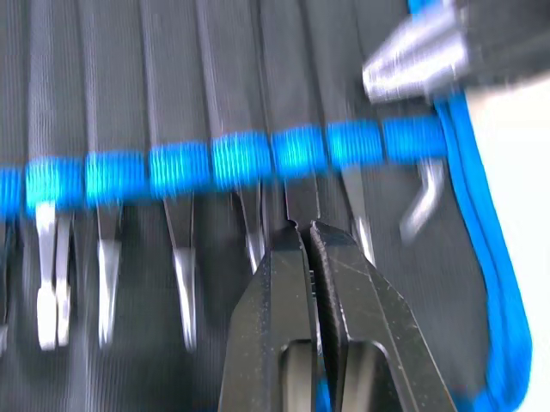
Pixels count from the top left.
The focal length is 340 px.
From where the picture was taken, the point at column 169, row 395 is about 10cm away.
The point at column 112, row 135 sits 10cm from the camera.
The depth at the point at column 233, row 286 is 10cm.
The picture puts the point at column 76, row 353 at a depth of 10cm.
